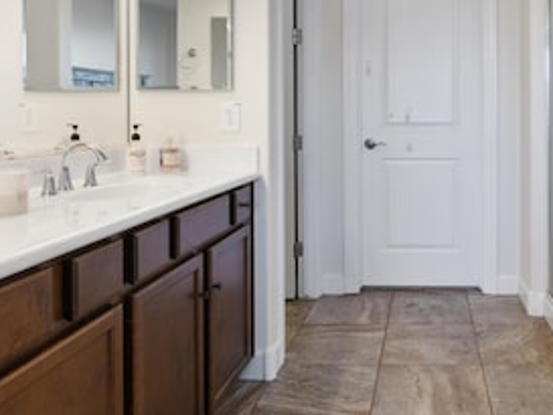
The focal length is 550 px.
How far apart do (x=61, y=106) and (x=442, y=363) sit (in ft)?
5.75

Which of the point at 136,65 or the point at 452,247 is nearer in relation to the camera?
the point at 136,65

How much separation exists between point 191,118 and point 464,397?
1516 mm

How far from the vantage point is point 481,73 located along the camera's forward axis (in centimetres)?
291

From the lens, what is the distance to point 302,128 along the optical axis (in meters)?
3.17

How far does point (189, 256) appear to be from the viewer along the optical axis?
175 centimetres

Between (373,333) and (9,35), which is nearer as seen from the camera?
(9,35)

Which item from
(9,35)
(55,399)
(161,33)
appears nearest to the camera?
(55,399)

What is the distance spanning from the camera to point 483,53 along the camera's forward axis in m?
2.87

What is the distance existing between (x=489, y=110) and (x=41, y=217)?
229 cm

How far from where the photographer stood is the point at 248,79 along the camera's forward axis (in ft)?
7.39

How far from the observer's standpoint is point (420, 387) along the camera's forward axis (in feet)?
7.18

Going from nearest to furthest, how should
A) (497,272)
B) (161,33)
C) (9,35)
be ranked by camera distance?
(9,35), (161,33), (497,272)

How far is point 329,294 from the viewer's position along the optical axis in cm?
331

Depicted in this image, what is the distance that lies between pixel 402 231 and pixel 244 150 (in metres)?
1.34

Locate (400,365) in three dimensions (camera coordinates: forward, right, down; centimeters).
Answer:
(238, 53, 65)

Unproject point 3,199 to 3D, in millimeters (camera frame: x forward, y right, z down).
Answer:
(1532, -614, -38)

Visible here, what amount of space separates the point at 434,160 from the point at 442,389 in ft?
4.52

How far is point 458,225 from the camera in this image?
10.3 ft

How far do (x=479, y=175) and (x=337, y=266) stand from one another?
978 mm

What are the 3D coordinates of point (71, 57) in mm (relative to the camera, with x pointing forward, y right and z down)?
(2111, -680, -538)

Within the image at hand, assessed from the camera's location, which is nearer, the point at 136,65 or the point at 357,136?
the point at 136,65

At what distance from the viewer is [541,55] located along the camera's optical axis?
252 centimetres
